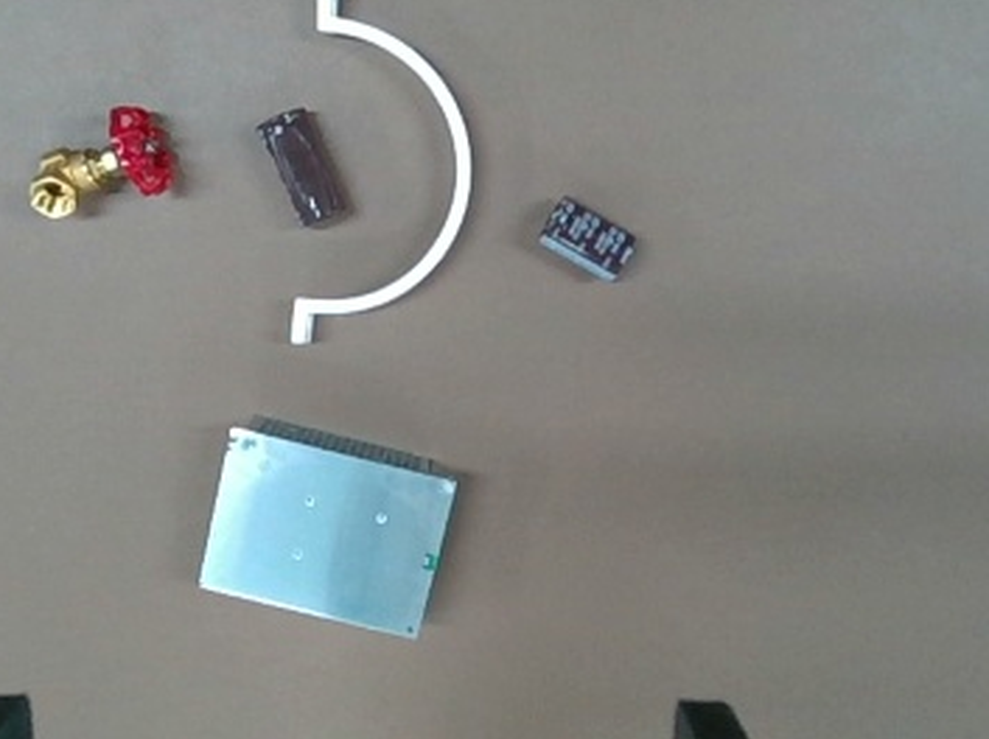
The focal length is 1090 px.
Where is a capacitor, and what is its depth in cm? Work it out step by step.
Position in the image: (301, 172)
Opposite edges: (283, 112), (328, 226)
Span in pixels = sqrt((328 - 283)^2 + (226 - 112)^2) = 123 px
Physical span ≈ 6.7 cm
Depth = focal length * physical span / span in pixels = 1090 * 6.7 / 123 = 59.4 cm
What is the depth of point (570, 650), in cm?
66.5
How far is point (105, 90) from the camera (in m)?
0.618
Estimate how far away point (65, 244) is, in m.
0.633
